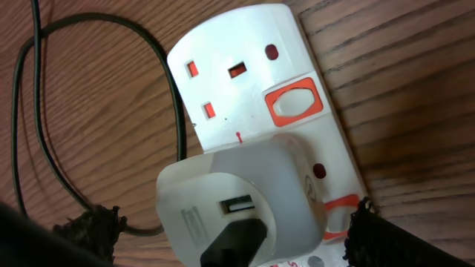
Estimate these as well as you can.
<question>To drag a cursor across this photo from the white rocker switch to the white adapter, which way would you move the mouse, right or left?</question>
<answer>left</answer>
<question>Which side of the white rocker switch would I tap, left or right as seen in the image, to move it farther from the white adapter?</question>
<answer>left</answer>
